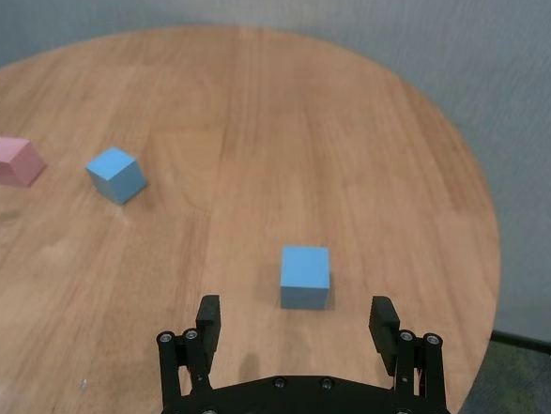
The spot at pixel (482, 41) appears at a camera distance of 466 millimeters.
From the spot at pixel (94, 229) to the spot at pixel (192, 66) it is 258 millimeters.
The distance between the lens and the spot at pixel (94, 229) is 292 millimeters.
